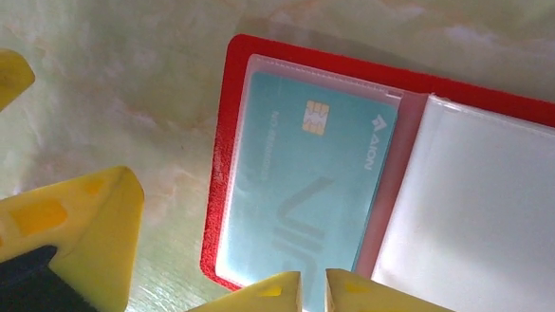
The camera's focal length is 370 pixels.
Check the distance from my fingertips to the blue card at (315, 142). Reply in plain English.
5.2 centimeters from the fingertips.
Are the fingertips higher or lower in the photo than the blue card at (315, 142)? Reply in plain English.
The fingertips are lower in the photo.
